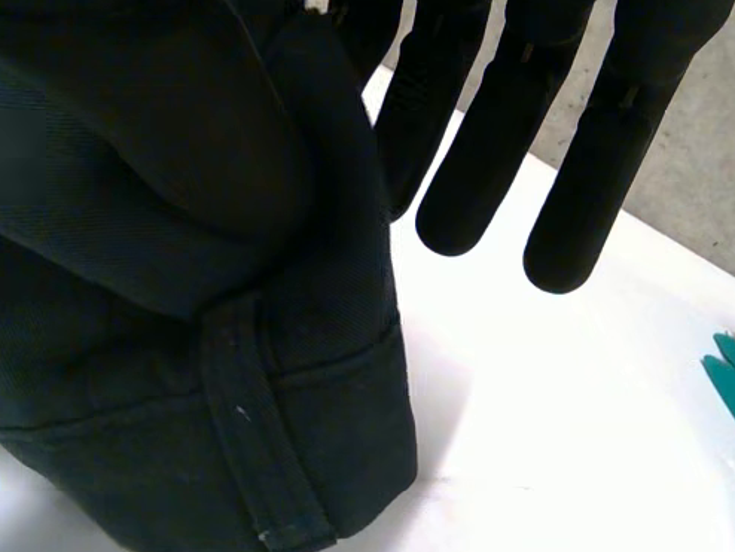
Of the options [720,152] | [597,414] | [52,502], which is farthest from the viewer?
[720,152]

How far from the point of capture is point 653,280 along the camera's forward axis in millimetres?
480

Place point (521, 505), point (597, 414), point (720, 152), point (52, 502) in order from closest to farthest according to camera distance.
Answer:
1. point (52, 502)
2. point (521, 505)
3. point (597, 414)
4. point (720, 152)

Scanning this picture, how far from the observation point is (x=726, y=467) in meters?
0.299

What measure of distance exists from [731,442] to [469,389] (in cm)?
15.9

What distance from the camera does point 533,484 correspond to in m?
0.248

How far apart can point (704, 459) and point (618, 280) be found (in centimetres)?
17.6

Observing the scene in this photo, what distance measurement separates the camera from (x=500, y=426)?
10.50 inches

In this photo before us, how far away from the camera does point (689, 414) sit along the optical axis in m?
0.326

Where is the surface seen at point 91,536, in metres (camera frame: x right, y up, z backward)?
(-0.081, -0.076, -0.171)

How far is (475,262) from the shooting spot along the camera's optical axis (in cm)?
37.0

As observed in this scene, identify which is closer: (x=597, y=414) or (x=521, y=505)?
(x=521, y=505)

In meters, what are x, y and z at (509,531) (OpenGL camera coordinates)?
(0.055, -0.099, -0.225)

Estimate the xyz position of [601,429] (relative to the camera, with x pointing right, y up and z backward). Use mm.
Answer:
(117, -77, -291)

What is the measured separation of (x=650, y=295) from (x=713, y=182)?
207mm

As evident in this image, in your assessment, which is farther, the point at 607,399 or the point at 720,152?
the point at 720,152

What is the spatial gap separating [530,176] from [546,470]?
36.7cm

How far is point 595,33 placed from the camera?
22.22 inches

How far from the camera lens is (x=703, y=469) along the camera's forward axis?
29.3cm

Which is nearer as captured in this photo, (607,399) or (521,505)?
(521,505)

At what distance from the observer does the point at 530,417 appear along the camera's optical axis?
0.915 ft

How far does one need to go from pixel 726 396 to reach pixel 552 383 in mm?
125
